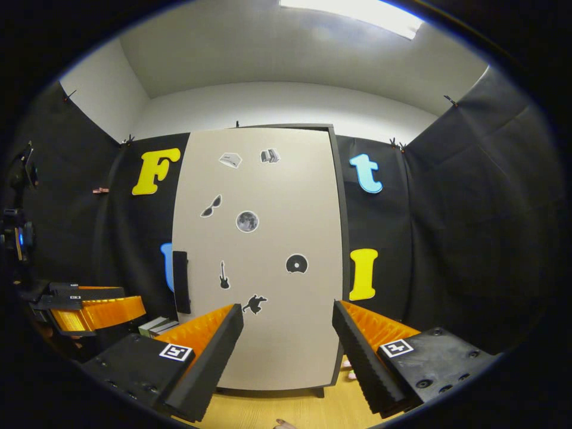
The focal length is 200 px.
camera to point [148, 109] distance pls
Approximately 1.067 m.

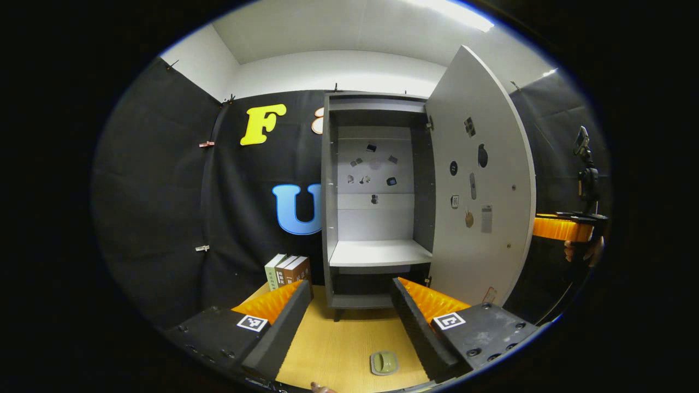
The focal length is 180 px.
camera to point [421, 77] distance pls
Approximately 1.049 m.

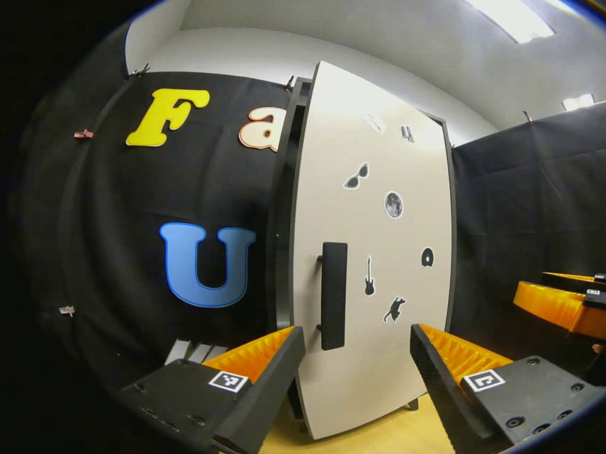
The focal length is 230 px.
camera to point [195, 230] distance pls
Approximately 0.700 m.

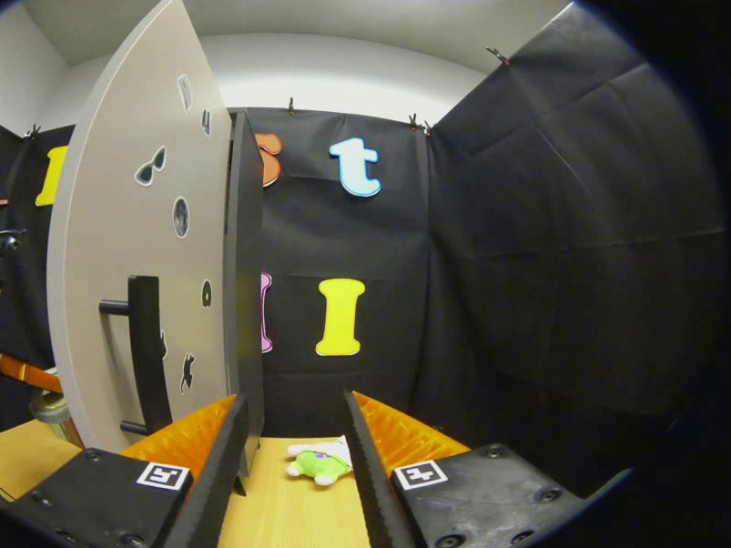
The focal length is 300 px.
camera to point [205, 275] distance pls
Approximately 0.311 m.

